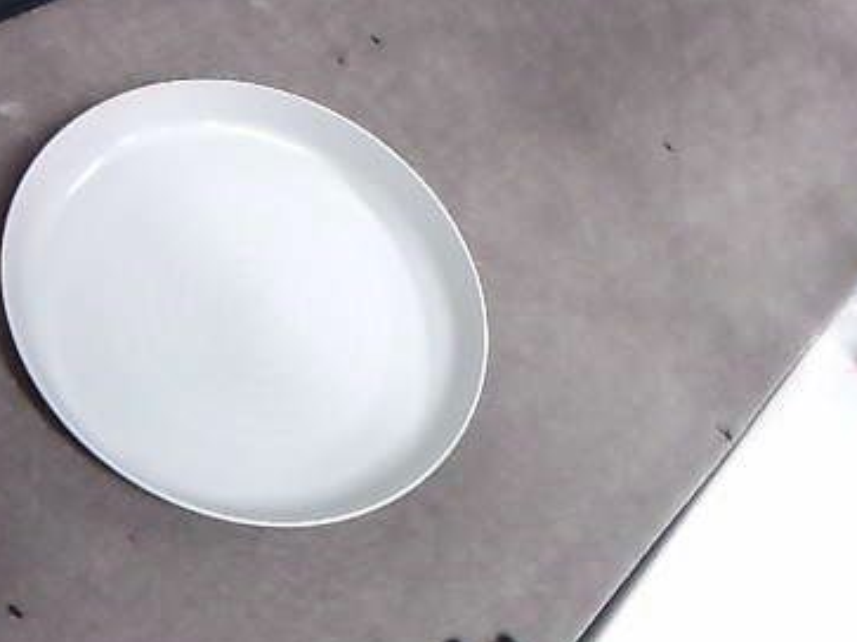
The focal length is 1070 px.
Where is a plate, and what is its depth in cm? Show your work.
Position in the image: (244, 300)
Edge pixels: (15, 189), (471, 417)
Apparent span = sqrt((471 - 15)^2 + (417 - 189)^2) = 510 px
Actual span ≈ 18.9 cm
Distance from the camera = focal length * actual span / apparent span = 1070 * 18.9 / 510 = 39.7 cm
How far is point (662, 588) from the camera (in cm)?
46.8
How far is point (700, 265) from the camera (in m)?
0.553
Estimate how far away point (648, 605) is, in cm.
46.1
